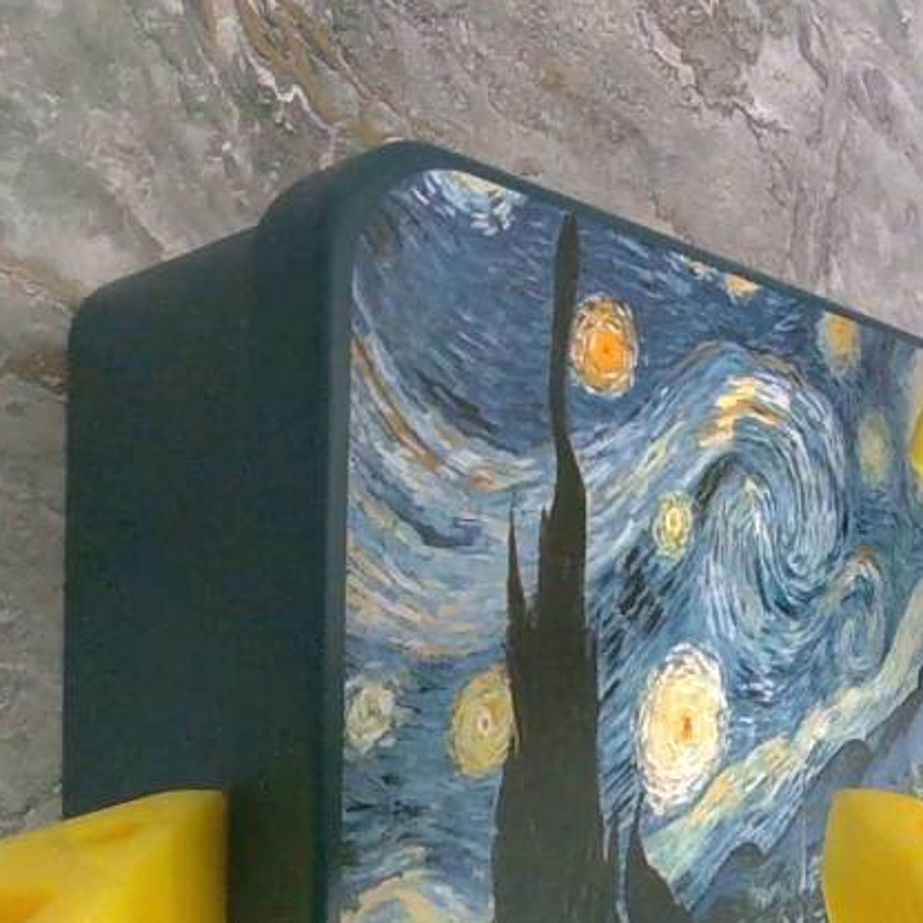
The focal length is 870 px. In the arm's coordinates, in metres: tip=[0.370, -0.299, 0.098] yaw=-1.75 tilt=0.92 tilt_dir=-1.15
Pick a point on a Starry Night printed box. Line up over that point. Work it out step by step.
Starry Night printed box: pixel (509, 538)
Where the gripper would land: (494, 828)
Gap right in the image ≈ 0.001 m
Gap up in the image ≈ 0.032 m
Image right, in the arm's axes = (cos(yaw), sin(yaw)) = (cos(-1.75), sin(-1.75)) = (-0.178, -0.984)
Image up, in the arm's axes = (-sin(yaw), cos(yaw)) = (0.984, -0.178)
Move = gap right × image right + gap up × image up = 0.001 × (-0.178, -0.984) + 0.032 × (0.984, -0.178) = (0.031, -0.007) m
Target = tip + move = (0.370, -0.299) + (0.031, -0.007) = (0.401, -0.306) m
Distance to move = √(0.031² + (-0.007)²) = 0.032 m
Lined up before the move (within 0.02 m)? 0.032 ≥ 0.02, so no
